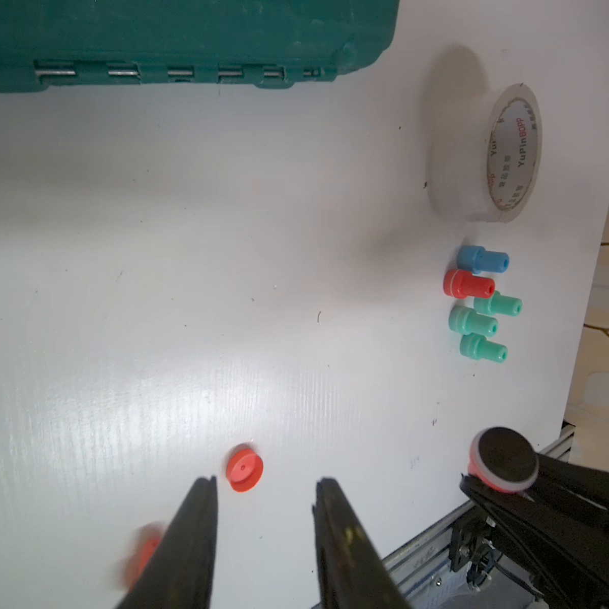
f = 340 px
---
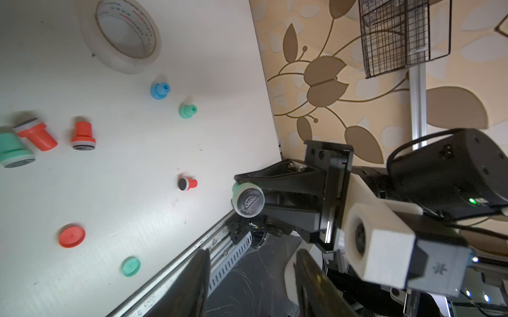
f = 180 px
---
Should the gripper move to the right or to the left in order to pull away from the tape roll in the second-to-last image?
left

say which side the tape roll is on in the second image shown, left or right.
left

